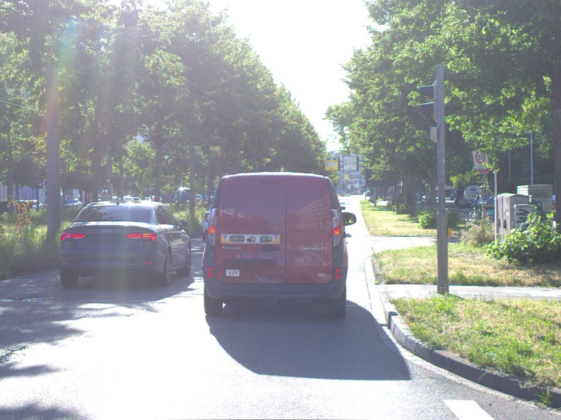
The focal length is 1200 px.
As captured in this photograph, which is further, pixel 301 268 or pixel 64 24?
pixel 64 24

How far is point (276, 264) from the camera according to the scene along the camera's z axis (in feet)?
45.1

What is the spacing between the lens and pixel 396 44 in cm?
5162

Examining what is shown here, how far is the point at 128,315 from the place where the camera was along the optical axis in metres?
14.6

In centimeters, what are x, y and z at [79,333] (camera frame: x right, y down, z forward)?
(-215, 131, 1281)

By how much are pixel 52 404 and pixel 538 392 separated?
3.67 metres

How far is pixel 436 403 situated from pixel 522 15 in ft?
46.4

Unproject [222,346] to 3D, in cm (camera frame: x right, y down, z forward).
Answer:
(-58, 136, 1200)

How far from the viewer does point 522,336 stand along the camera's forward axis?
12208 millimetres

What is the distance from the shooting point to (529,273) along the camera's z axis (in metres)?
21.0

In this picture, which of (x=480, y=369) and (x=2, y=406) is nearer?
(x=2, y=406)

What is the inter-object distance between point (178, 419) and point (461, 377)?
3.30 m

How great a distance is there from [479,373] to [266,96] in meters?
54.2

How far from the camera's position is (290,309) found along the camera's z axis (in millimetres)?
15612

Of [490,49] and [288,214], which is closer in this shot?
[288,214]

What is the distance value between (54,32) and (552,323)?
46.0ft

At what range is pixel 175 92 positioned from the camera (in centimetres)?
3290

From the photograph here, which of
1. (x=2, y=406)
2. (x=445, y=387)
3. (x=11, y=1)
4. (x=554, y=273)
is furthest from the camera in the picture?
(x=11, y=1)

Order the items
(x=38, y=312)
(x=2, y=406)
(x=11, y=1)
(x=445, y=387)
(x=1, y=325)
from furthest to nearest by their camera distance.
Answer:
(x=11, y=1) > (x=38, y=312) > (x=1, y=325) > (x=445, y=387) > (x=2, y=406)

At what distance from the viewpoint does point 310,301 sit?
13685 millimetres

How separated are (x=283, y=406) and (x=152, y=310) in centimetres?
668

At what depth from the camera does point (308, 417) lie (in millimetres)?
8418

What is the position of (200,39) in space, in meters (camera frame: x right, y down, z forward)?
(-2.78, -5.87, 41.56)
